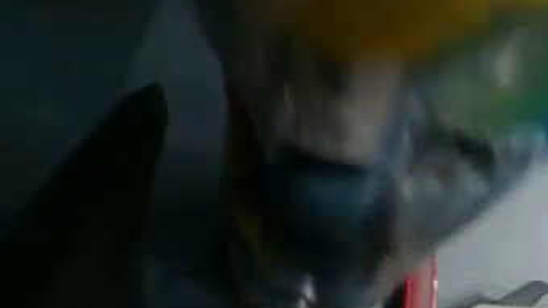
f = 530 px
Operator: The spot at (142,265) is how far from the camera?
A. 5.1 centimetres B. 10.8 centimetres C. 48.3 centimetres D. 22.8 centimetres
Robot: D
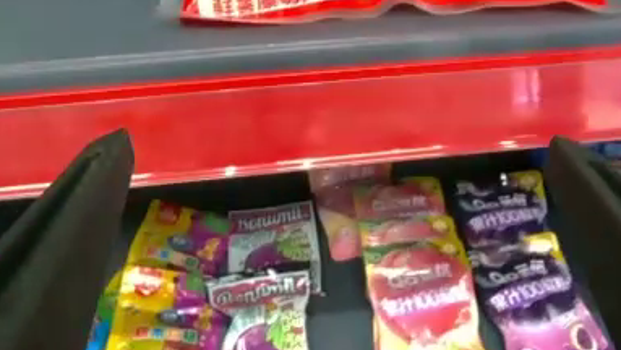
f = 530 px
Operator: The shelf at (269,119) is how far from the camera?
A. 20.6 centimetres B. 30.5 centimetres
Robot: A
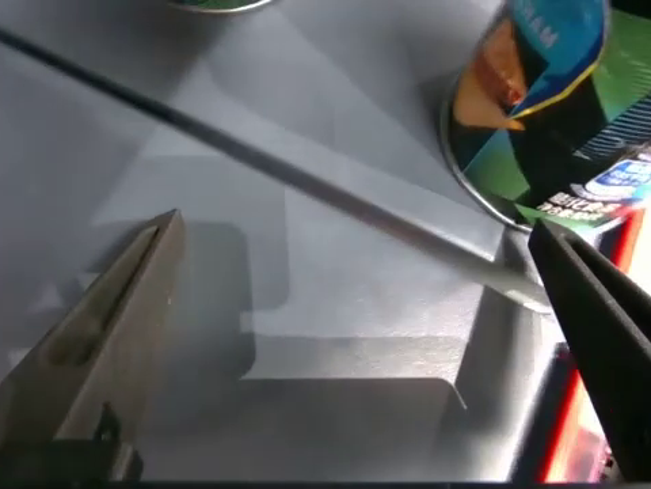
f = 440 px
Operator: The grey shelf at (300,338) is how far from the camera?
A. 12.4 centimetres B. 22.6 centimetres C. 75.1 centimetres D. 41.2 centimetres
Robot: A
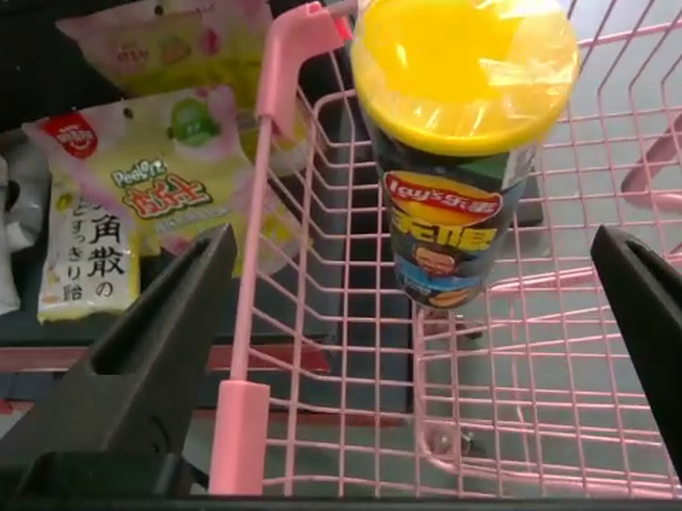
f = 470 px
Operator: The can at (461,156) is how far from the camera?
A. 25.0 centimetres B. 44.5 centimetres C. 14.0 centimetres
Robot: C
